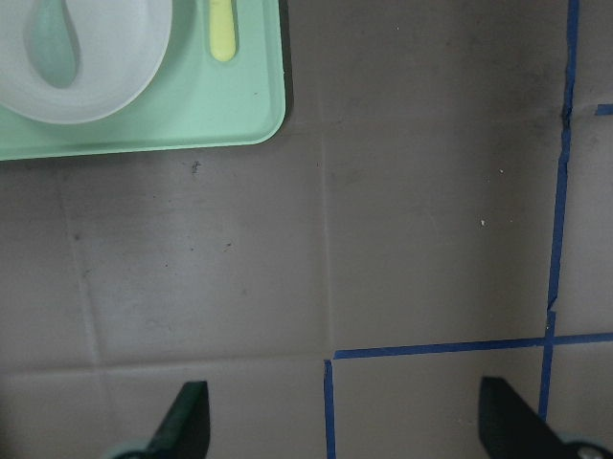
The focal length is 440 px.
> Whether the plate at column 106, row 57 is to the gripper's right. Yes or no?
No.
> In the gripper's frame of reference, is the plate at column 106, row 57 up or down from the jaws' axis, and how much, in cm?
19 centimeters up.
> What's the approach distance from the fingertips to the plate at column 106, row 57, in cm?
Roughly 25 centimeters.
